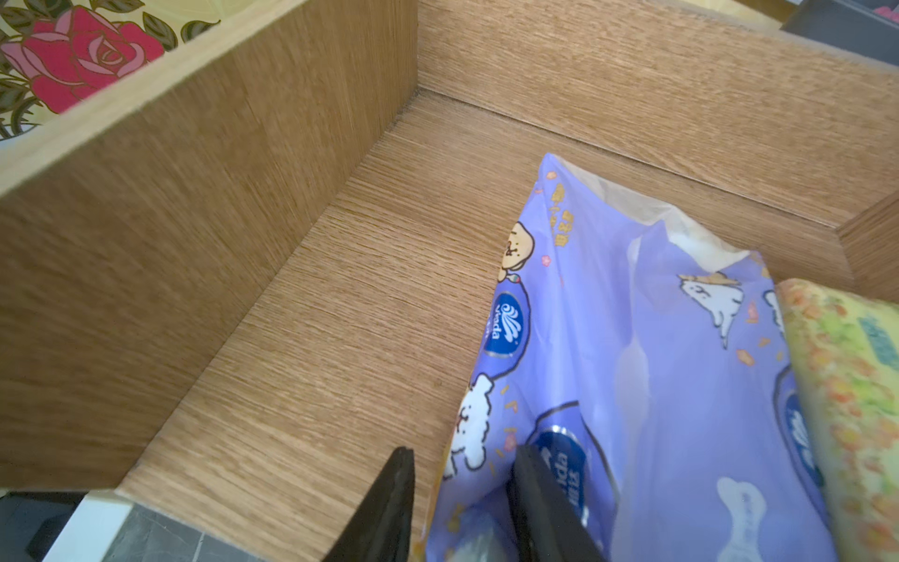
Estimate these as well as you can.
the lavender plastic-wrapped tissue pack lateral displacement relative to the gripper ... 6.9 centimetres to the right
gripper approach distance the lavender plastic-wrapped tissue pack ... 0.8 centimetres
